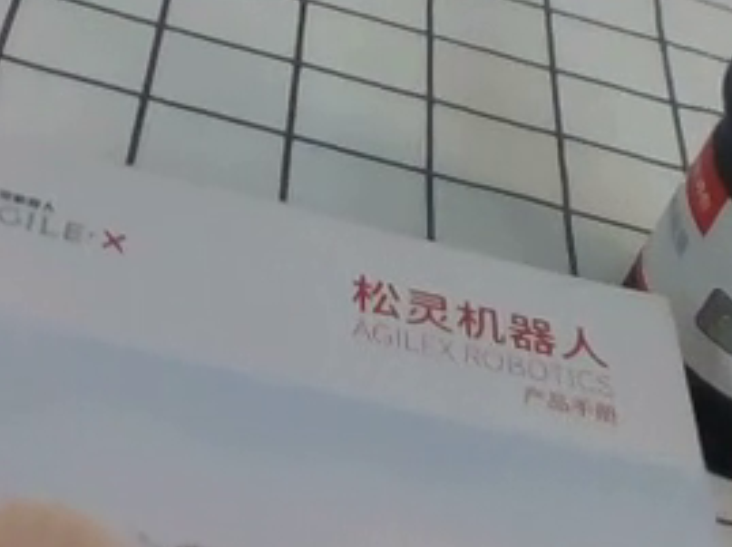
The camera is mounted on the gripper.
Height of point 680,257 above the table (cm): 4.9
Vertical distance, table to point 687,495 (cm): 6.1
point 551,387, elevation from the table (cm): 6.1
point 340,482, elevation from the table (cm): 6.1
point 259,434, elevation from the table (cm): 6.1
